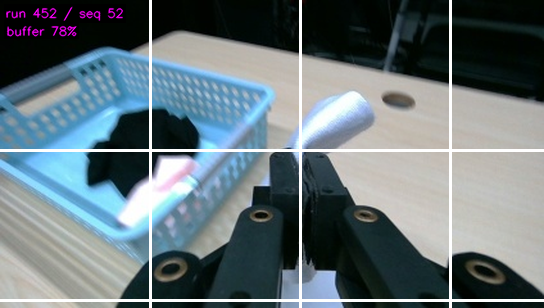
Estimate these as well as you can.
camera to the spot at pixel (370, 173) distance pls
0.326 metres
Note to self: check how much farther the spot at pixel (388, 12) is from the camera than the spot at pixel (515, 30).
0.632 metres
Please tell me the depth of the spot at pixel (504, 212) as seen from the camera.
0.283 metres
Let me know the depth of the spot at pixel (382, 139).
0.369 metres
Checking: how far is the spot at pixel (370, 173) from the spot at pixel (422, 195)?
0.059 metres
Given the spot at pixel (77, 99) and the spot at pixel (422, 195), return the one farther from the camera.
the spot at pixel (77, 99)
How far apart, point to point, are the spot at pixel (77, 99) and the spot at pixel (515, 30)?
1.472 metres
